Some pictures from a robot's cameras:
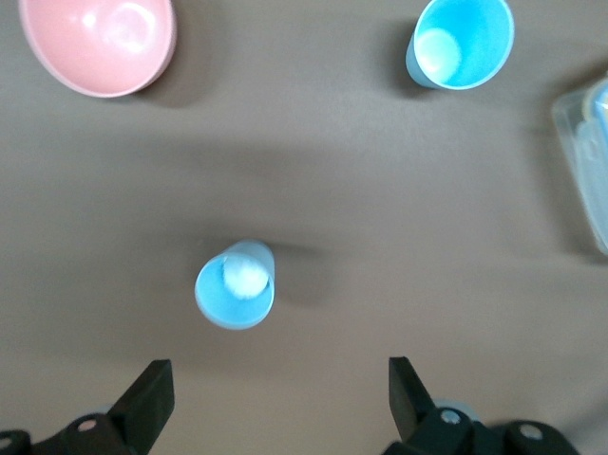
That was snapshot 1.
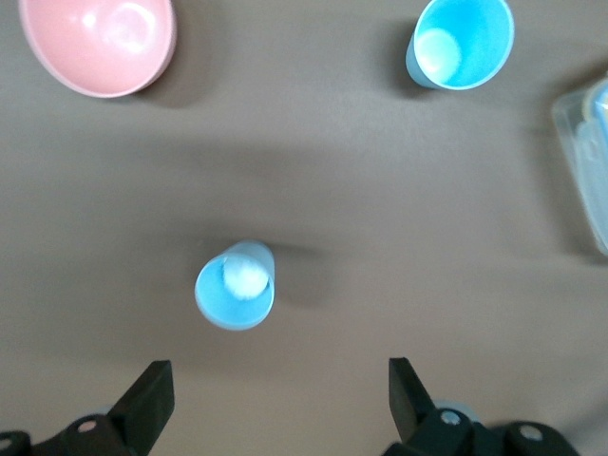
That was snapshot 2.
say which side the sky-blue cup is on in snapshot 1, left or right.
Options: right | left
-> right
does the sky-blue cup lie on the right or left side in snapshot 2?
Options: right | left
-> right
